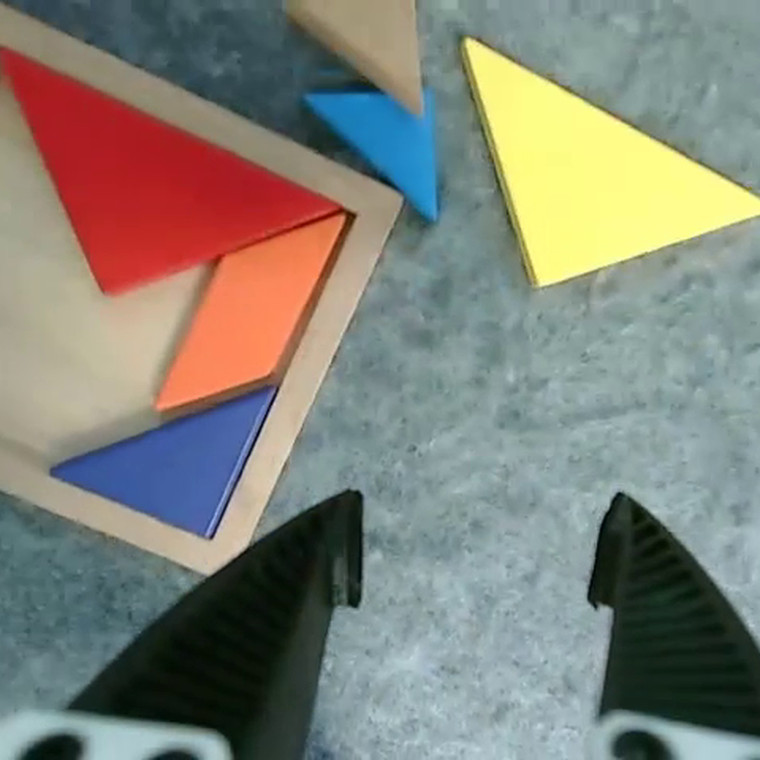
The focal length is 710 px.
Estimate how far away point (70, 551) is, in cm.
21.0
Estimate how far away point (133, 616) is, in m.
0.214
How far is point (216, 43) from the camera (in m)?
0.195
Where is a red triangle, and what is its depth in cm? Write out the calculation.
Pixel: (160, 201)
Edge pixels: (97, 282), (170, 125)
Span in the image = sqrt((170 - 97)**2 + (282 - 125)**2) = 173 px
Actual span ~ 4.6 cm
Distance from the camera = focal length * actual span / span in the image = 710 * 4.6 / 173 = 18.9 cm
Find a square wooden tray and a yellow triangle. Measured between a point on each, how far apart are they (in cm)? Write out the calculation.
Square wooden tray: pixel (19, 371), depth ~ 20.1 cm
Yellow triangle: pixel (600, 197), depth ~ 19.9 cm
Difference across the image ~ 16.9 cm
Depth difference = 20.1 - 19.9 = 0.2 cm
Distance = sqrt(difference across the image**2 + depth difference**2) = sqrt(16.9**2 + 0.2**2) = 16.9 cm
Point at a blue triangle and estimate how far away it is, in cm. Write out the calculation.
Pixel: (174, 474)
Edge pixels: (161, 427), (201, 535)
Span in the image = sqrt((201 - 161)**2 + (535 - 427)**2) = 115 px
Actual span ~ 3.3 cm
Distance from the camera = focal length * actual span / span in the image = 710 * 3.3 / 115 = 20.4 cm
